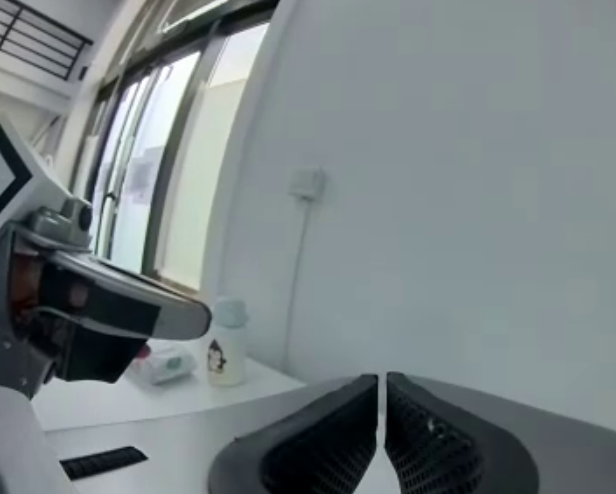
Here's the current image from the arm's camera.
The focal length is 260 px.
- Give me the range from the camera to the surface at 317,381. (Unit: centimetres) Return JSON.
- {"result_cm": 68.6}
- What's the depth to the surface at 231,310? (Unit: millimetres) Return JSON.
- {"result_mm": 547}
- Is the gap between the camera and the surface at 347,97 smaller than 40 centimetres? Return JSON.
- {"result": false}
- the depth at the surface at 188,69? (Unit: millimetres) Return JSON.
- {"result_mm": 1839}
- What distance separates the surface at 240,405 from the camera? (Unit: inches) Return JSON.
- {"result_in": 17.6}
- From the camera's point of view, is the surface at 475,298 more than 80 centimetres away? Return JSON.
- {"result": false}
